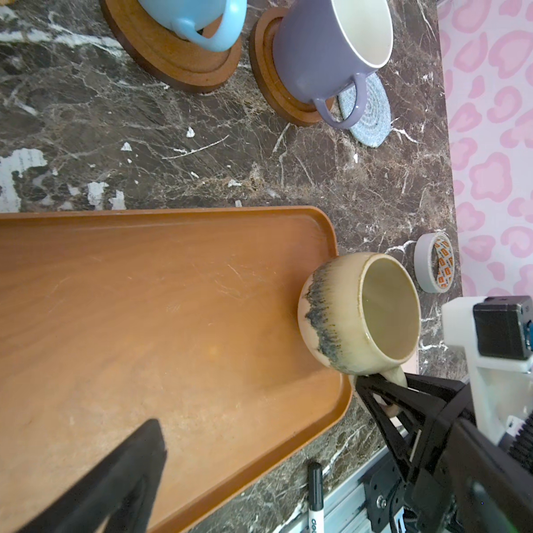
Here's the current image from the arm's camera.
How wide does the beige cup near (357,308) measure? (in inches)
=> Roughly 4.5 in.
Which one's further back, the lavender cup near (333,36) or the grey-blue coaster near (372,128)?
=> That's the grey-blue coaster.
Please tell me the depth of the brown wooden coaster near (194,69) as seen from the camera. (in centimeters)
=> Depth: 24.7 cm.
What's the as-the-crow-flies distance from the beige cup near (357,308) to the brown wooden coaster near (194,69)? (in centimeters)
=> Roughly 22.4 cm.
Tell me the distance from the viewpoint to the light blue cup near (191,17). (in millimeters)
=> The camera is 216 mm from the light blue cup near (191,17).
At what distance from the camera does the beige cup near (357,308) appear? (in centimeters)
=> Somewhere near 22.8 cm.
